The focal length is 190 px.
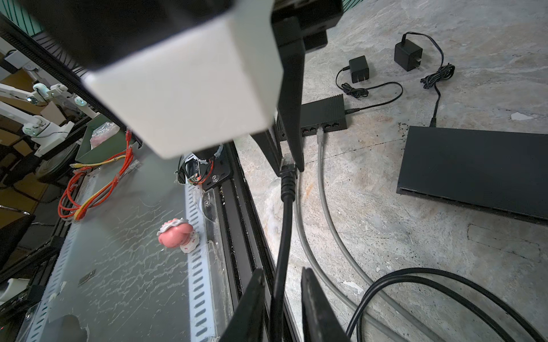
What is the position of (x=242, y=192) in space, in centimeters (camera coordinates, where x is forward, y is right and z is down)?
(37.3, -7.6, 4.4)

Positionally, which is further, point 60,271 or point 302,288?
point 60,271

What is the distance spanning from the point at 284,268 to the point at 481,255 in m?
0.245

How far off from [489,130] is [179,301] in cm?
51.5

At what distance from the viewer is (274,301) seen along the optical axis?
0.083 metres

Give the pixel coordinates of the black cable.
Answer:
[284,222]

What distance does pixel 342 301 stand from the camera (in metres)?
0.227

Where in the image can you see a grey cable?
(321,177)

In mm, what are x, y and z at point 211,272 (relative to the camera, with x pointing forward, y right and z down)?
(305, -112, 155)

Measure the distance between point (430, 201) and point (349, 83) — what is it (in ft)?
0.945

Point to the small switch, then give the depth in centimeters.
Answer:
(323, 114), 37.2 centimeters

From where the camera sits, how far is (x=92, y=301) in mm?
364

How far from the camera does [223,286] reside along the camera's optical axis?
28.7 centimetres

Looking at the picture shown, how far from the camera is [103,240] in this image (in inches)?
17.72

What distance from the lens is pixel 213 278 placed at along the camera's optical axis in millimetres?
300

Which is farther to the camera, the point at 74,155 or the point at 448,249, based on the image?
the point at 74,155

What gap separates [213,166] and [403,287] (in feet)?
1.252

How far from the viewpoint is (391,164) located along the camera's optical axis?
0.297m

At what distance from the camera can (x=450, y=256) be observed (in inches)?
8.48

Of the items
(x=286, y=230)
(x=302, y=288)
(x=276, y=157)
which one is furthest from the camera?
(x=276, y=157)
